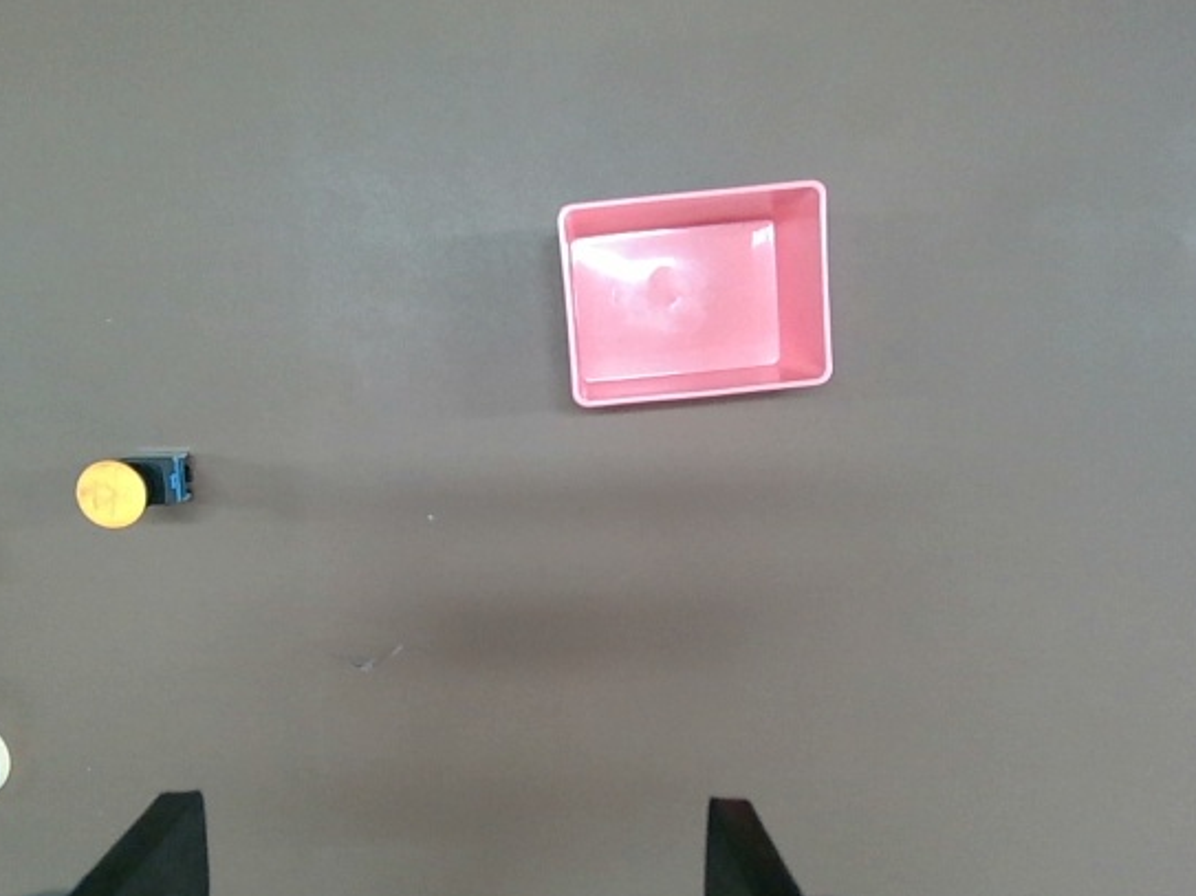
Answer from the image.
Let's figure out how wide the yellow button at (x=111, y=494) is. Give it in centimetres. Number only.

3.8

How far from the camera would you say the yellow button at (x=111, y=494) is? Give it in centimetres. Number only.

47.8

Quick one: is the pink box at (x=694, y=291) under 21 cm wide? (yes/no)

yes

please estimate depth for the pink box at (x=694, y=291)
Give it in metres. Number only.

0.532

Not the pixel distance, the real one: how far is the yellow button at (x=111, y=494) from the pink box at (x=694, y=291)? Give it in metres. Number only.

0.367

